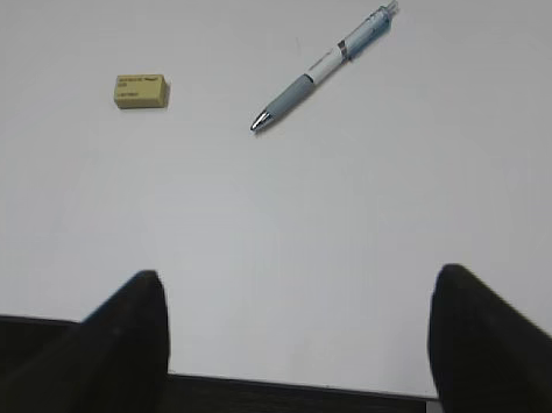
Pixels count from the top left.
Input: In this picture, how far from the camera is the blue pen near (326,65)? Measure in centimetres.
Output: 38.6
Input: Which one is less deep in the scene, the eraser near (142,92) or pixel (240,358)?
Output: pixel (240,358)
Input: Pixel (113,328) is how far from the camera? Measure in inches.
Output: 3.7
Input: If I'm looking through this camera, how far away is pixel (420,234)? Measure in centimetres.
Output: 33.6
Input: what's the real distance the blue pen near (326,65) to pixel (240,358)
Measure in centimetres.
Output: 20.0
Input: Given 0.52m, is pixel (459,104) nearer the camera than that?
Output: yes
